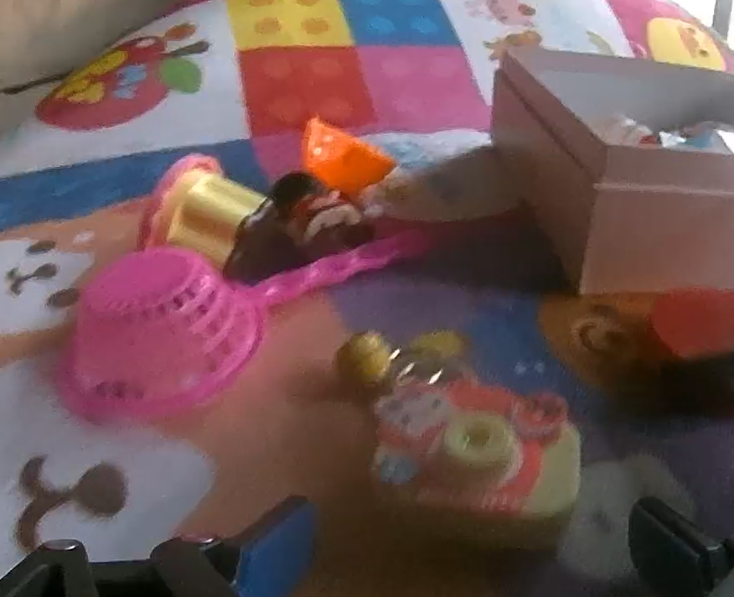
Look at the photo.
Depth of the surface at <84, 514> from the viewer? -> The surface at <84, 514> sits about 6.3 inches away.
Kindly provide the distance between the surface at <648, 263> and the surface at <560, 170>. -> ~2.3 inches
Work out whether the surface at <648, 263> or the surface at <247, 555> is the more distant one. -> The surface at <648, 263>, it's more distant.
What's the straight distance from the surface at <130, 484> over to the surface at <262, 409>? -> Close to 2.0 inches.
how about the surface at <146, 148>, is it farther than 7.3 inches from the camera -> Yes.
